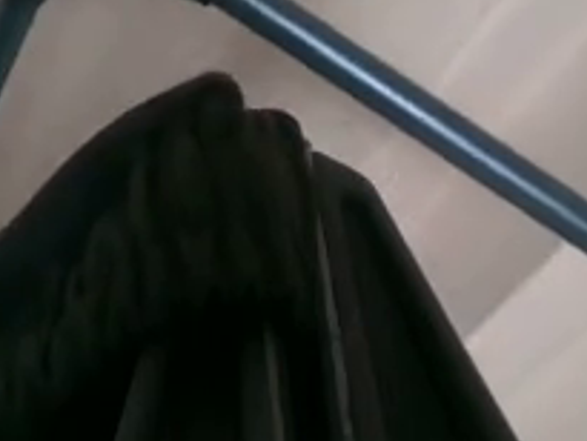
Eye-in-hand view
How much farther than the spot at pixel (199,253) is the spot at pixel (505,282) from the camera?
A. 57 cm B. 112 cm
A

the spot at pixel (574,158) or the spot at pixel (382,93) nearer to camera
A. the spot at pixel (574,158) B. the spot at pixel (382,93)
B

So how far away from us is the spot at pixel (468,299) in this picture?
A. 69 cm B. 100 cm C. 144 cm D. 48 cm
A

